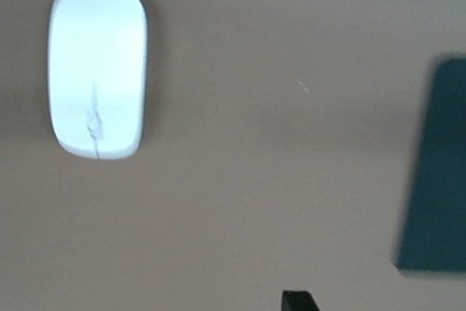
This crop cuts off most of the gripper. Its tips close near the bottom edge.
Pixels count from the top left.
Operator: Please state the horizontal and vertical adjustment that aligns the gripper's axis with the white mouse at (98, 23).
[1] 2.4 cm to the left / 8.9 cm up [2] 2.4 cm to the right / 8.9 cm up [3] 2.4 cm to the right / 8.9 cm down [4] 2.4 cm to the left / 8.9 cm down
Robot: 1
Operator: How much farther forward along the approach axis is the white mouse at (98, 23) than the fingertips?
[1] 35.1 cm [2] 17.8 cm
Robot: 2
